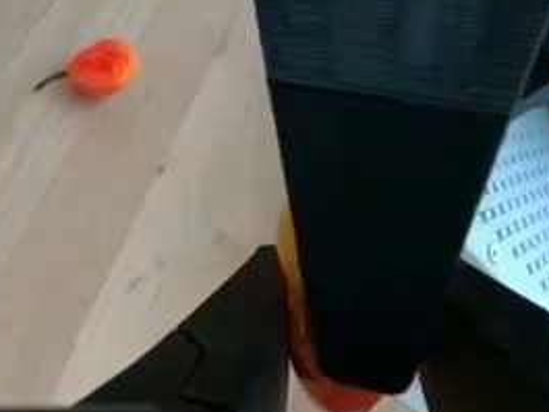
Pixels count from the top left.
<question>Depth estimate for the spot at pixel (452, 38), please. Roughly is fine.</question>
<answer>3 in</answer>
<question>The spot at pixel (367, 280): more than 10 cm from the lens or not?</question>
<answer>nope</answer>
